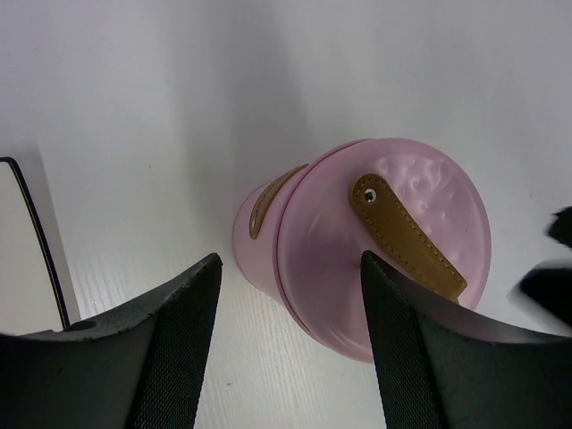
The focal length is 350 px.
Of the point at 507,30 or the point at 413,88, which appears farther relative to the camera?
the point at 507,30

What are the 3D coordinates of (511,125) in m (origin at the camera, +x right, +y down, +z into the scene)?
(0.252, -0.103, 0.395)

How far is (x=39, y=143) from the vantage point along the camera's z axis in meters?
0.248

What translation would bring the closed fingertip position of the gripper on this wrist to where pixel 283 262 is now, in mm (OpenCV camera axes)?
(-1, 1, -4)

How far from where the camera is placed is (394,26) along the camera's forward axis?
0.347 metres

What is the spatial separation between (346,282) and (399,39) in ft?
0.987

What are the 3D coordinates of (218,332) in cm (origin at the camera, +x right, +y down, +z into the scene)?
(-5.9, 9.5, 28.5)

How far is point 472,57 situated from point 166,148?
336mm

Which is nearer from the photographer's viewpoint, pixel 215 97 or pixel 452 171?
pixel 452 171

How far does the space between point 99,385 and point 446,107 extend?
15.39 inches

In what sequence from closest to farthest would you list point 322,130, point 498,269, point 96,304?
point 96,304
point 322,130
point 498,269

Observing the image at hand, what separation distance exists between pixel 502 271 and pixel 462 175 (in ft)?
0.908

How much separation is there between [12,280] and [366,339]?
0.775ft

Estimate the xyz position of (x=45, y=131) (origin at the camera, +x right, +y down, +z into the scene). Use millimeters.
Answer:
(-177, -61, 249)

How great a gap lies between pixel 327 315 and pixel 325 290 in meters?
0.011

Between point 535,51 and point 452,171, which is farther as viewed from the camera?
point 535,51

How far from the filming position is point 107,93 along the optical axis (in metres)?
0.262

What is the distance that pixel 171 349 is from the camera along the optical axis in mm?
89

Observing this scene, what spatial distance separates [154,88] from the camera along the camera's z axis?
0.273 m

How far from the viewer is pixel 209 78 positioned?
0.943 feet

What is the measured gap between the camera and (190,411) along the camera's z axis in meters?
0.106

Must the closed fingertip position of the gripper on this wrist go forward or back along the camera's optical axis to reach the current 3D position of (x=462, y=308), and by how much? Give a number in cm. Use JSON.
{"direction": "back", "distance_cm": 6.1}

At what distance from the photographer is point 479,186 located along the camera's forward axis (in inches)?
14.83

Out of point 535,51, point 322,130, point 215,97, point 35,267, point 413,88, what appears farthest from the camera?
point 535,51

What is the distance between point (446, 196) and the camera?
161 millimetres

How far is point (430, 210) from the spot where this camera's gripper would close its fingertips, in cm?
6.8

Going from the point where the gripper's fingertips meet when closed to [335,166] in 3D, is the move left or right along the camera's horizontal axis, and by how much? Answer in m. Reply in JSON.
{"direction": "right", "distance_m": 0.020}
